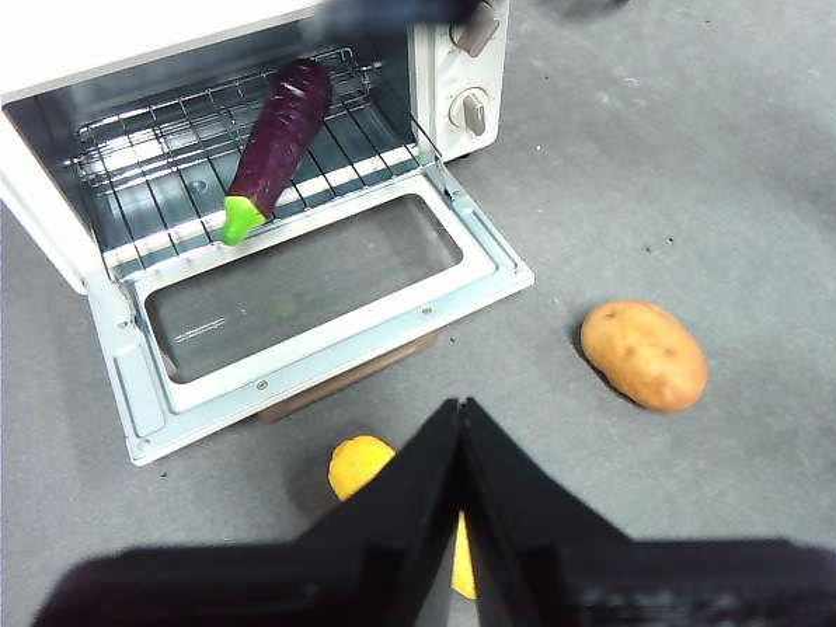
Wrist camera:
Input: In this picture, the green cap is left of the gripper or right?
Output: Left
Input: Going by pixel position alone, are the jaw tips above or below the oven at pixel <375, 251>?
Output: Below
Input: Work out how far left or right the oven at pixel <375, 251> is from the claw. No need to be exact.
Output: Left 3 in
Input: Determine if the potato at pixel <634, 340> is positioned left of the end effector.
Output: No
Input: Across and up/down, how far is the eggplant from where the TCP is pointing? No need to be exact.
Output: Left 5 in, up 1 in
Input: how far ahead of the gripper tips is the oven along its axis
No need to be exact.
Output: 16 in
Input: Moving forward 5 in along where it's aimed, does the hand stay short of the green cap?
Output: Yes
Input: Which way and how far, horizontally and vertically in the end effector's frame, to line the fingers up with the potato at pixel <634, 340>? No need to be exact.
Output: Right 5 in, down 4 in
